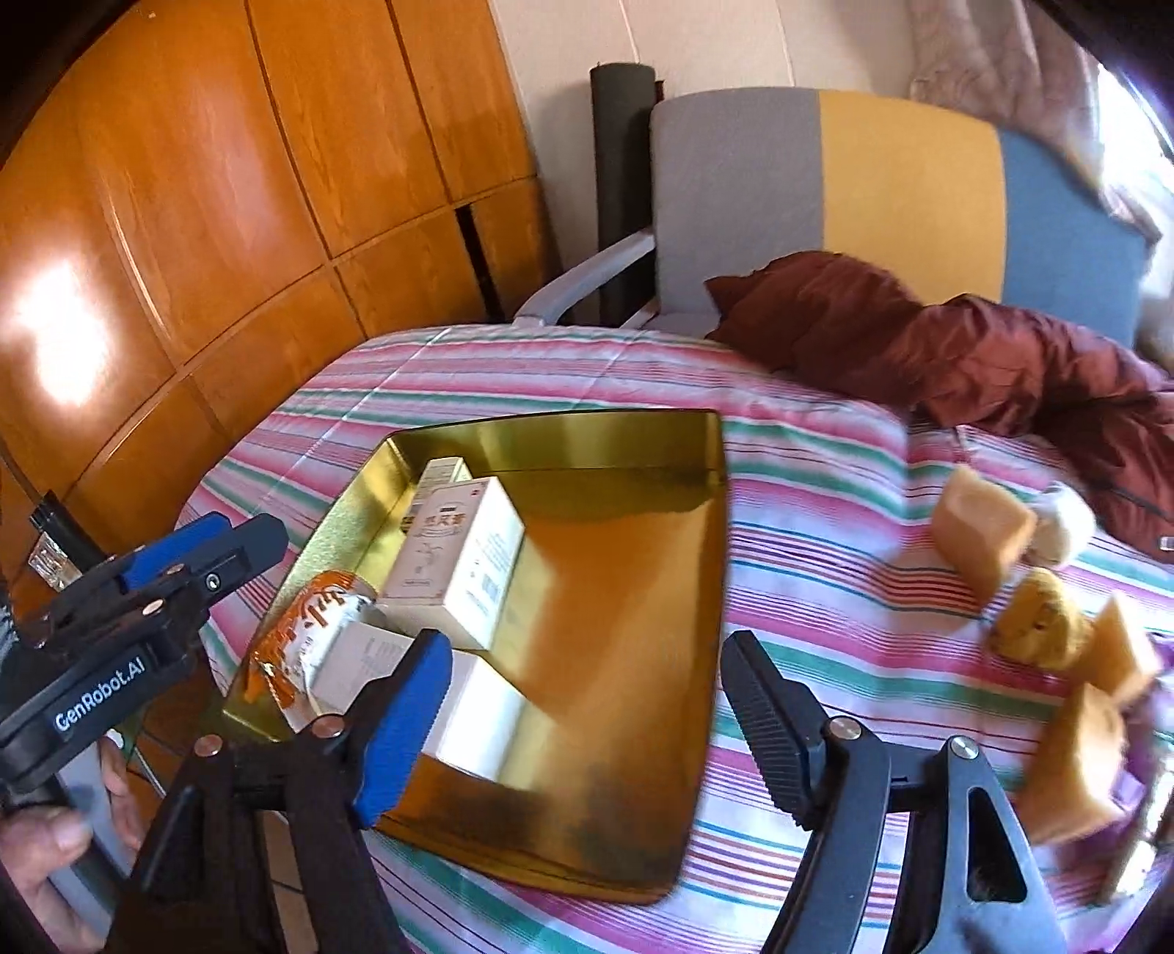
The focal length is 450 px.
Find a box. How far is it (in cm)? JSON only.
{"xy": [458, 555], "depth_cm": 23.7}
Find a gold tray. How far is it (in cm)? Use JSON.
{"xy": [609, 630], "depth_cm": 24.7}
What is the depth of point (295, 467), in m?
0.47
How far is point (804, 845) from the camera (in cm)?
14.4
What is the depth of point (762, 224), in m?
0.71
